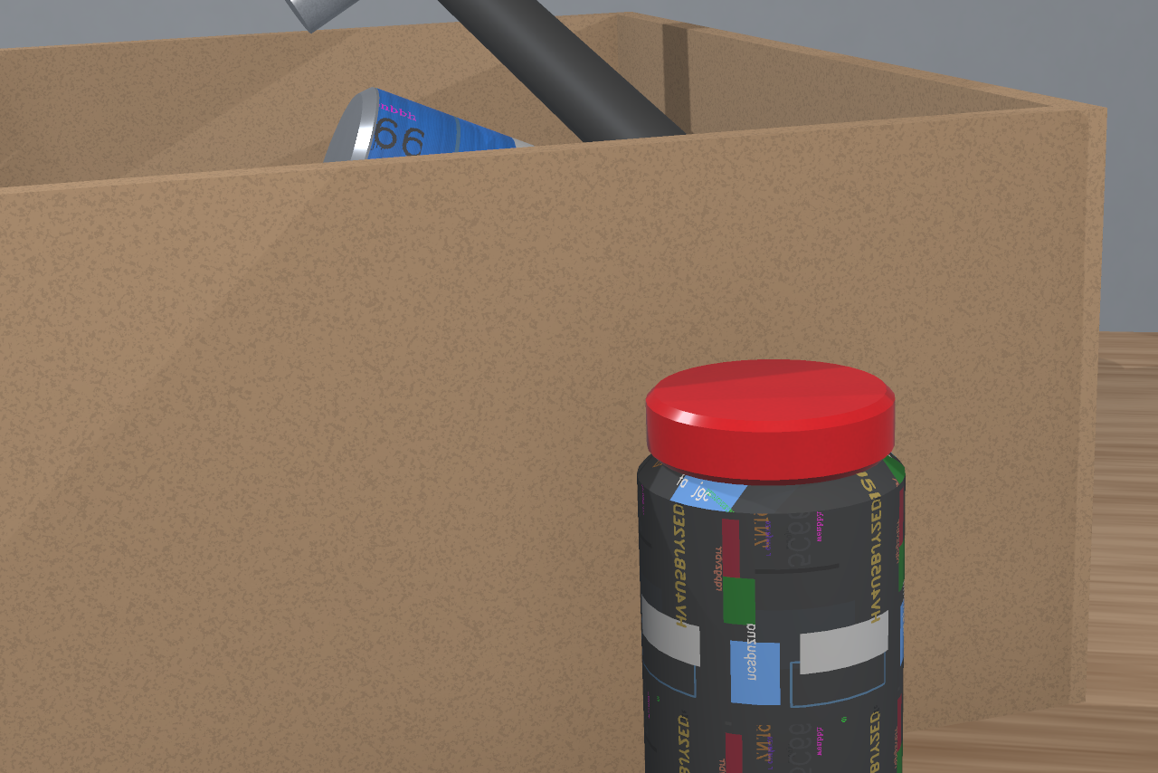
What is the depth value of the jar near 772,571 in millimetres?
=> 431 millimeters
Which is at a greater distance from the camera, the point at 989,766 or the point at 898,479?
=> the point at 989,766
How far is the jar near 772,571 away from the point at 179,75 in millimetres?
=> 477 millimeters
Tell me if the point at 432,269 is beyond 200 millimeters from the camera.
=> yes
camera to the point at 1015,281 longer than camera to the point at 1011,25?
=> no
Quick sanity check: the point at 792,295 more than 600 millimeters out from the camera?
=> no
the depth at the point at 179,75 in millimetres?
=> 821 millimeters
